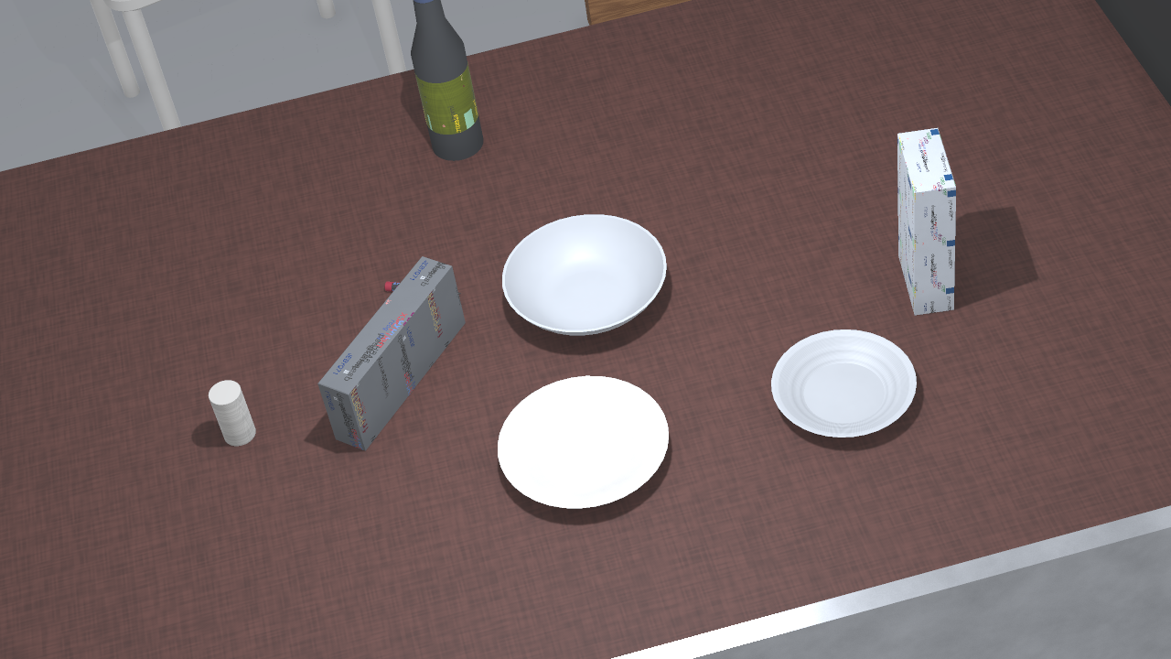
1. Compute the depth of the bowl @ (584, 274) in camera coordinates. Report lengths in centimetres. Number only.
216
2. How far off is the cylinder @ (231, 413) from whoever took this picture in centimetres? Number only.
202
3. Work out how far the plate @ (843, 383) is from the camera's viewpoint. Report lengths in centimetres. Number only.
201
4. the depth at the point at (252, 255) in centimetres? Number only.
224
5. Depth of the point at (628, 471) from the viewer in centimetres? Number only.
196
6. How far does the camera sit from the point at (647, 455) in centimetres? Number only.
196
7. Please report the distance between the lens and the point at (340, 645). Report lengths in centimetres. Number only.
187
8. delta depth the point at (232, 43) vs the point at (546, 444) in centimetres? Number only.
165
